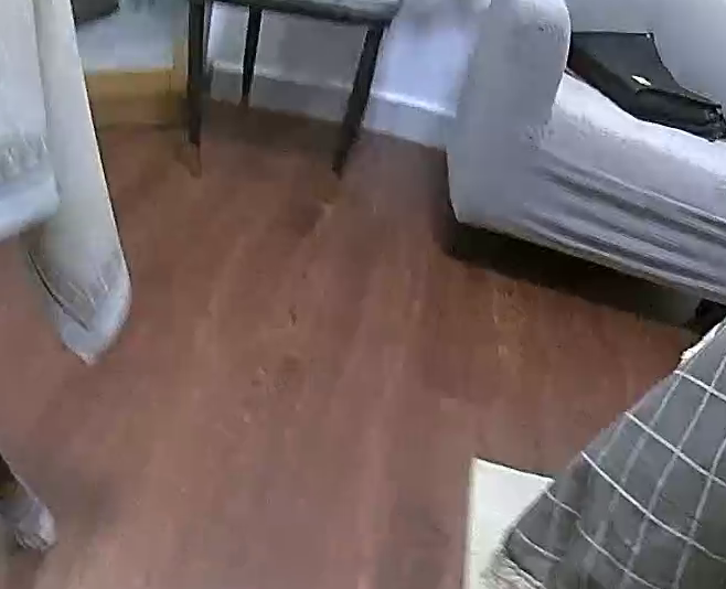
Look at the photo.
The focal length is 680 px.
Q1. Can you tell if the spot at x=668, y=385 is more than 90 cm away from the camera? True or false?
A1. False

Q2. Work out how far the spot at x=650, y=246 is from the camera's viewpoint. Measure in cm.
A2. Roughly 117.1 cm from the viewpoint.

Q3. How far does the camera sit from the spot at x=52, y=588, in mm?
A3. Somewhere near 620 mm.

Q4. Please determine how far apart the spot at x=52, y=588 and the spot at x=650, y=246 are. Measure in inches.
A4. Around 43.2 in.

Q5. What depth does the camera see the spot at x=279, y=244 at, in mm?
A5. 1233 mm from the camera.

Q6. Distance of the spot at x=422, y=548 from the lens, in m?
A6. It's 0.762 m away.

